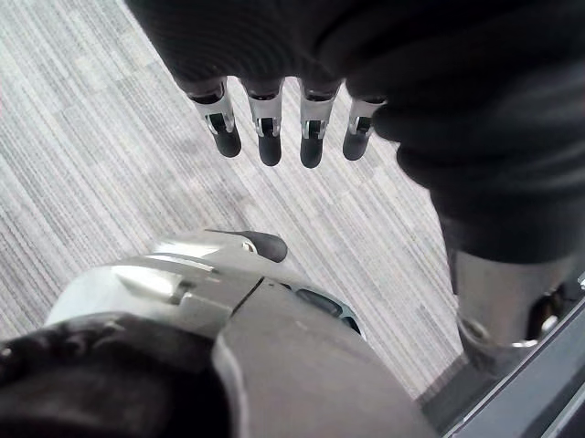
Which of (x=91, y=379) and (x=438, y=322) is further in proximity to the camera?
(x=438, y=322)

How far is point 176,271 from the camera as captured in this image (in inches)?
5.63

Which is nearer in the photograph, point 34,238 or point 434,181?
point 434,181

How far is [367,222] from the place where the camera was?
62.6cm

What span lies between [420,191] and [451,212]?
2.128 ft

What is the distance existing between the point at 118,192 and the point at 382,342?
61.5cm

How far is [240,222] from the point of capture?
570 millimetres

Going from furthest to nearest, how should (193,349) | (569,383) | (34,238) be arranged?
(569,383), (34,238), (193,349)

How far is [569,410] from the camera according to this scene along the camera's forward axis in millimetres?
506

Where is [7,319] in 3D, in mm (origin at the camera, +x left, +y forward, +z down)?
(500, 467, 159)

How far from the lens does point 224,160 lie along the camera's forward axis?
1.895 ft

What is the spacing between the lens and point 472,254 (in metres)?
0.072

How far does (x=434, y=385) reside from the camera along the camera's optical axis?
608 millimetres

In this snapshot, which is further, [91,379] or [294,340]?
[294,340]

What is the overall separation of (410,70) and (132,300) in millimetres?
128

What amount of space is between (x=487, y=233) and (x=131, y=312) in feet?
0.398

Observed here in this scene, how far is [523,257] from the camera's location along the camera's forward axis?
65mm

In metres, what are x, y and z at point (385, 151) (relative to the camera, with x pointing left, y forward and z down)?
(-0.200, 0.657, -0.179)

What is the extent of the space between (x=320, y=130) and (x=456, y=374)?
0.685 meters

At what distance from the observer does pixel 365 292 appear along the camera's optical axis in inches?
23.79

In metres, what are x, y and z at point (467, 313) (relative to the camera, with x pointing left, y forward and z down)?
(-0.051, 0.084, 0.026)

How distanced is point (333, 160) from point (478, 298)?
575 mm

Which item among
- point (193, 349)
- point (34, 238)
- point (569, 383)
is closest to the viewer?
point (193, 349)
